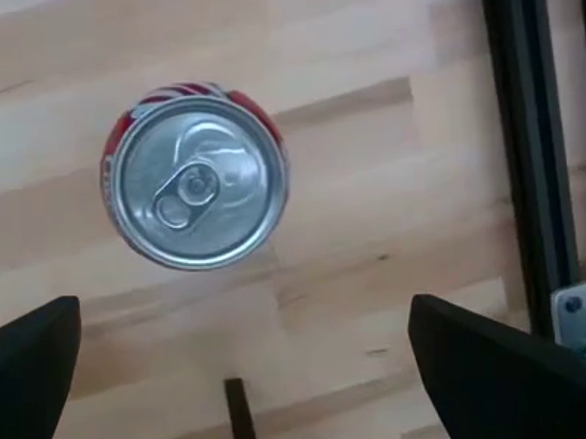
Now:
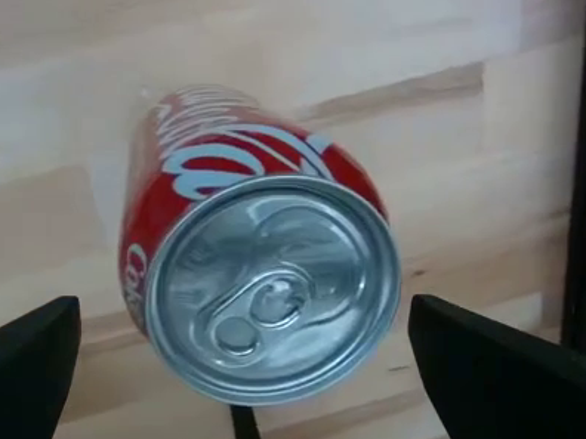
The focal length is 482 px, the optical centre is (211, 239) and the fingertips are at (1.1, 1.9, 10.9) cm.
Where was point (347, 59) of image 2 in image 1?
[294, 78]
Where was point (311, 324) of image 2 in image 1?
[226, 209]
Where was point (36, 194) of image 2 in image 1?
[58, 191]
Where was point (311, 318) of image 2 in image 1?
[225, 204]
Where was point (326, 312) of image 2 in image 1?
[235, 201]
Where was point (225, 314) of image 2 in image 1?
[163, 194]
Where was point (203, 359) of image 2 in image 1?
[152, 231]
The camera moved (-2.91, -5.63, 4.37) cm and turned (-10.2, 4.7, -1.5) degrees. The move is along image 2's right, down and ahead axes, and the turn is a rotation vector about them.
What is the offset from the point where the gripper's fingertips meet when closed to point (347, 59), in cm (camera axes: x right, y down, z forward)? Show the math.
Match in image 1: (294, 78)
Lens distortion: small
Corrected for the turn = (294, 78) rotated by (10.2, -4.7, 1.5) degrees = (264, -20)
Shift in x = 264 − 347 = -83 px
Pixels from centre = 264 − 211 = 53 px
Depth = (focal length × move right − pixels from centre × move ahead) / shift = (482 × (-2.91) − 53 × 4.37) / (-83) = (-1402.62 − 231.61) / (-83) = -1634.23 / (-83) = 19.7 cm
Right of the camera = (x − centre x) × depth / focal length = (347 − 211) × 19.7 / 482 = 5.6 cm
Down from the camera = (y − centre y) × depth / focal length = (59 − 239) × 19.7 / 482 = -7.4 cm
From the fingertips = (right, down, depth) − fingertips = (5.6, -7.4, 19.7) − (1.1, 1.9, 10.9) = (4.5, -9.3, 8.8) cm
Would closing now pinch that exact spot? no
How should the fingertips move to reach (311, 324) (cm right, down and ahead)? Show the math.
Match in image 1: (226, 209)
Lens distortion: small
Corrected for the turn = (226, 209) rotated by (10.2, -4.7, 1.5) degrees = (188, 121)
Shift in y = 121 − 324 = -203 px
Pixels from centre = 121 − 239 = -118 px
Depth = (focal length × move down − pixels from centre × move ahead) / shift = (482 × (-5.63) − (-118) × 4.37) / (-203) = (-2713.66 − (-515.66)) / (-203) = -2198 / (-203) = 10.8 cm
Right of the camera = (x − centre x) × depth / focal length = (311 − 211) × 10.8 / 482 = 2.2 cm
Down from the camera = (y − centre y) × depth / focal length = (324 − 239) × 10.8 / 482 = 1.9 cm
From the fingertips = (right, down, depth) − fingertips = (2.2, 1.9, 10.8) − (1.1, 1.9, 10.9) = (1.1, 0.0, -0.1) cm
Would closing now pinch that exact spot? yes
